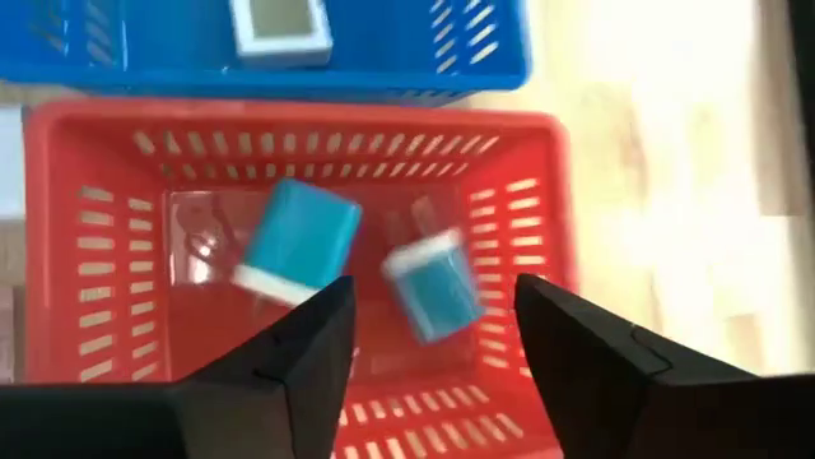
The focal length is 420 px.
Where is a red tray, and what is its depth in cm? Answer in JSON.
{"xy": [77, 166], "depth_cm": 11.1}
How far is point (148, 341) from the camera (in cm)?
14.3
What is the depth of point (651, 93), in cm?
23.3
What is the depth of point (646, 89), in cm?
23.2
